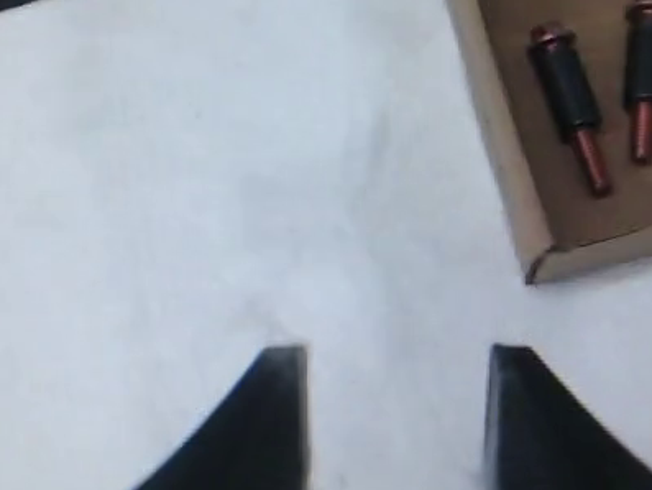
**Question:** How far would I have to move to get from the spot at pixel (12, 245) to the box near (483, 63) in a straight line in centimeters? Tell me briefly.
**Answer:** Roughly 21.0 centimetres.

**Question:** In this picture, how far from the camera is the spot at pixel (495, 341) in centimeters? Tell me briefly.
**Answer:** Somewhere near 30.8 centimetres.

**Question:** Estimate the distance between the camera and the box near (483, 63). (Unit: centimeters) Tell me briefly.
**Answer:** Its depth is about 29.3 centimetres.

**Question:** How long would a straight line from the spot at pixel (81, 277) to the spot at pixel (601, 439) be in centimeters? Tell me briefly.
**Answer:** Best guess: 28.7 centimetres.

